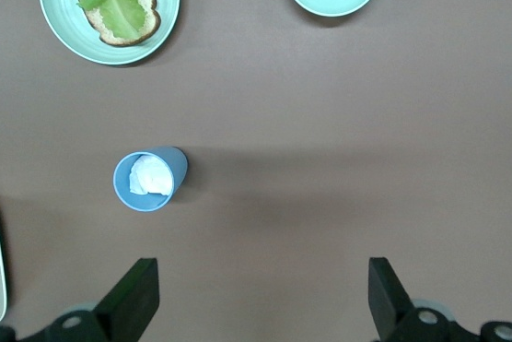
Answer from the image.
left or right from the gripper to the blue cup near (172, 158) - left
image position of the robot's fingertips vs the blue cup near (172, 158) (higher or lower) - lower
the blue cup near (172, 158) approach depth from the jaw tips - 33.4 centimeters
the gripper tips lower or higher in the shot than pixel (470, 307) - higher
